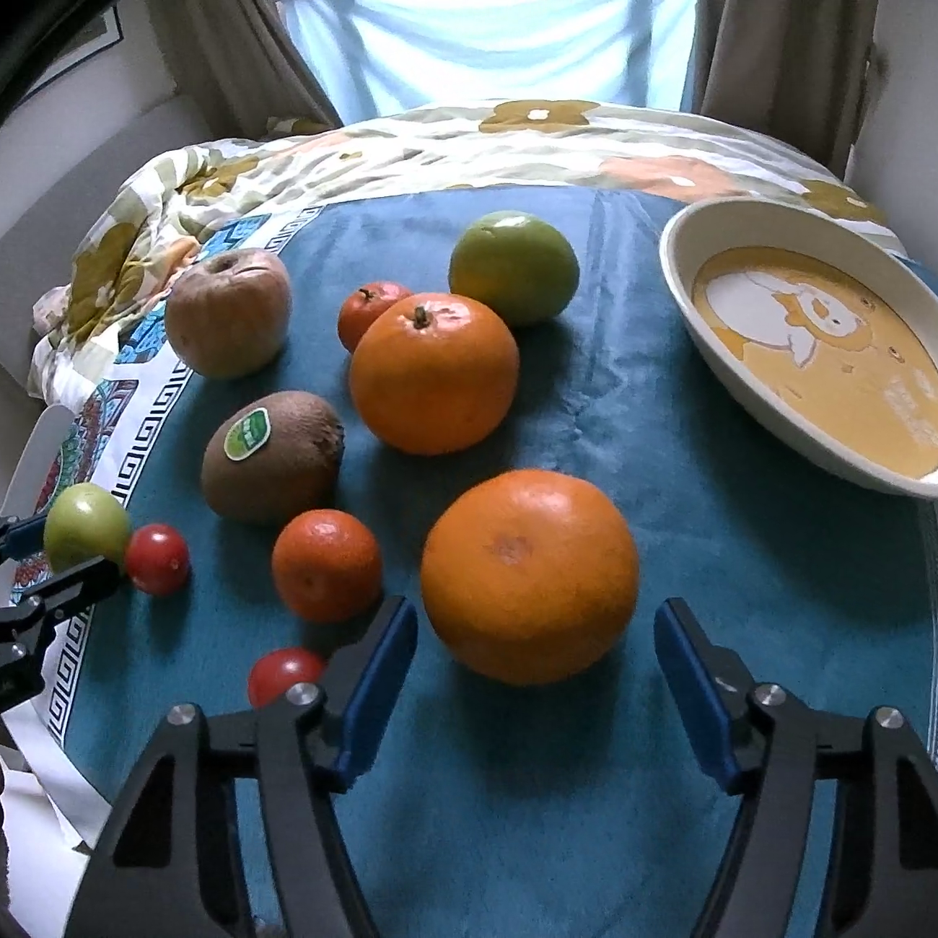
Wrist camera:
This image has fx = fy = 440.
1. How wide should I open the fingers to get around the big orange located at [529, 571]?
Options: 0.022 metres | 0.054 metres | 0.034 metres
0.054 metres
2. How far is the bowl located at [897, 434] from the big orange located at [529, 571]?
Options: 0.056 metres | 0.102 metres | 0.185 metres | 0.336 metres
0.185 metres
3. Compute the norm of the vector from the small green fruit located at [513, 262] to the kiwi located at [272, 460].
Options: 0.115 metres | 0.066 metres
0.115 metres
